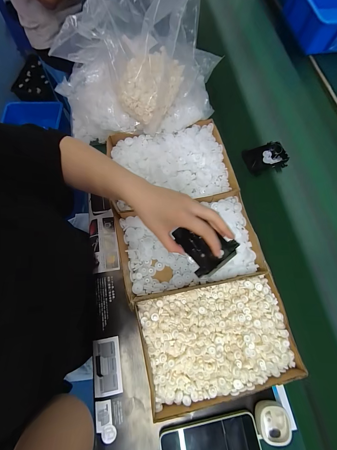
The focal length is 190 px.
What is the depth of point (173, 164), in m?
0.440
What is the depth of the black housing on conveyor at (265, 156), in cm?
51.6
